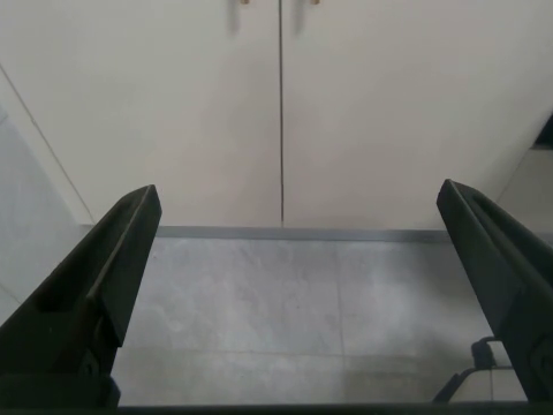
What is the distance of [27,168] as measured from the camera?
1.972ft

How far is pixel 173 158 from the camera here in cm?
62.2

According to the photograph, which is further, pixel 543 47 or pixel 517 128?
pixel 517 128

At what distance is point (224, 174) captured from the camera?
0.652 m

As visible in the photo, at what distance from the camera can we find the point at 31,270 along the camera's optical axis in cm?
62.0

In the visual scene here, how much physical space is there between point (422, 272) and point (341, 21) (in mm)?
559

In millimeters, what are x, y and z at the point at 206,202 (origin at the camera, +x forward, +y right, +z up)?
(702, -130, 10)

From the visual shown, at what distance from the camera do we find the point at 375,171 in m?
0.643

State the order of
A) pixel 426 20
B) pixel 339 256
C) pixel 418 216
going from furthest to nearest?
pixel 339 256, pixel 418 216, pixel 426 20

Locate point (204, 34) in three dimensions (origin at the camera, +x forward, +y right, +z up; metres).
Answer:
(0.471, -0.090, 0.217)

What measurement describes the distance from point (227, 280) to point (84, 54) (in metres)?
0.483

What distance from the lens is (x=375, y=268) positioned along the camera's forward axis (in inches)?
32.14

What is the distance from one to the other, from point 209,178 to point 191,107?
0.142m

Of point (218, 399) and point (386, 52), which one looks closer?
point (386, 52)

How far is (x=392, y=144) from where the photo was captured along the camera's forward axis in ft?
1.969

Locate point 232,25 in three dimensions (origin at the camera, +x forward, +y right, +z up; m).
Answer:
(0.464, -0.055, 0.223)

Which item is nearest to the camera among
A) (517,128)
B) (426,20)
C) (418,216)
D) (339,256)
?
(426,20)

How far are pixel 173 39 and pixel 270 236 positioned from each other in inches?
19.20

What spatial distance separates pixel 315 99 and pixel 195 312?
462mm

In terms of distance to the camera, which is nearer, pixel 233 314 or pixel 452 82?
pixel 452 82

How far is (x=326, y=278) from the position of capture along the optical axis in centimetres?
79.8

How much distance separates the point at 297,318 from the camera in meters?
0.734

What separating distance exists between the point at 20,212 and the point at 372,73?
0.576m
